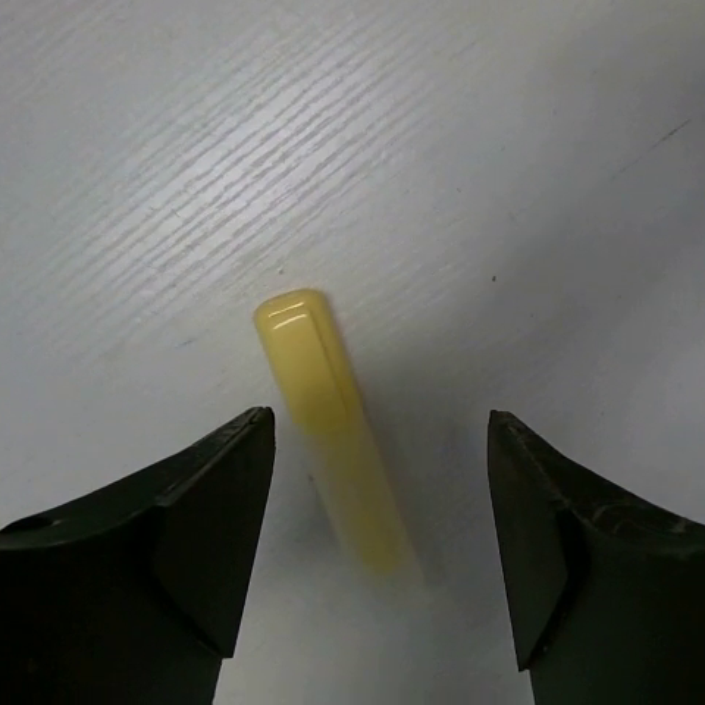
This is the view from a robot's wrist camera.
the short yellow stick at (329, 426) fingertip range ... 4.1 cm
